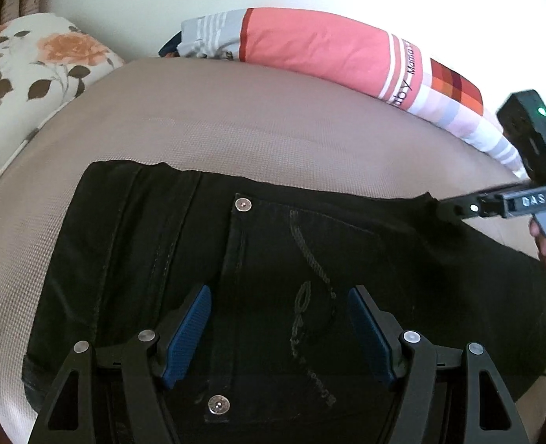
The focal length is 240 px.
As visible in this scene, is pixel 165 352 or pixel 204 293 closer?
pixel 165 352

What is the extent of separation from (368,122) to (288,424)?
0.38 metres

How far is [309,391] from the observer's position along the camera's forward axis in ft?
0.31

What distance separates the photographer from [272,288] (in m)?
0.12

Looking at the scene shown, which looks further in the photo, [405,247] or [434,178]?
[434,178]

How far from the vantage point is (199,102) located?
27.5 cm

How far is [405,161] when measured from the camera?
0.28m

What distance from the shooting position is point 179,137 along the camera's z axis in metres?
0.23

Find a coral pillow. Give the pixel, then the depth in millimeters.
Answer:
[317,48], 362 millimeters

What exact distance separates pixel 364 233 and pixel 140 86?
372 mm

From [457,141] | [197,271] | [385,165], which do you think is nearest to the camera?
[197,271]

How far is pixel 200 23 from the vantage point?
14.25 inches

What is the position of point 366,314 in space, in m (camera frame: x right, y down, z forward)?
(0.036, 0.036, 0.085)

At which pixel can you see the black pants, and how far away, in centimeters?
[277,272], 12.6 centimeters

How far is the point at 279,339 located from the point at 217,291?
3.8 centimetres

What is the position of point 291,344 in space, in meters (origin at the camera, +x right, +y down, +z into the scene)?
(0.009, 0.060, 0.108)

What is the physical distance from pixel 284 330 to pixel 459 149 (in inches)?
21.10

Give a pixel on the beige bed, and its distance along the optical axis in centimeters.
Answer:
[238, 130], 24.7 centimeters

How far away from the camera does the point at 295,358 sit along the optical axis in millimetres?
105

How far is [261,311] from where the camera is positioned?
0.11 metres
